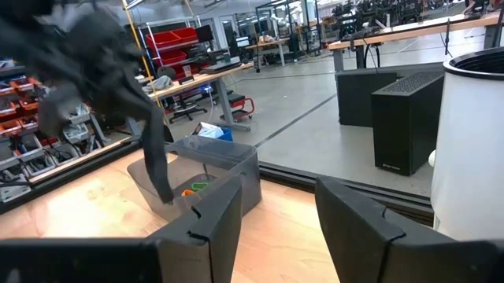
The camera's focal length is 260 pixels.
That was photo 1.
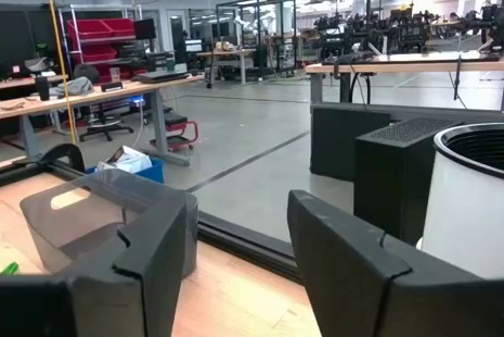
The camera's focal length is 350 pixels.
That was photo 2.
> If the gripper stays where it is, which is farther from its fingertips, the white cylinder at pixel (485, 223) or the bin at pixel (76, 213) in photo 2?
The bin
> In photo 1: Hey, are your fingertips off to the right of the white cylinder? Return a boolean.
False
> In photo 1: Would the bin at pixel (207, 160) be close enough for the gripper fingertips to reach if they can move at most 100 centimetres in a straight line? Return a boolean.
True
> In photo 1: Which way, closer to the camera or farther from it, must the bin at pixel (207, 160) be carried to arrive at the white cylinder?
Closer
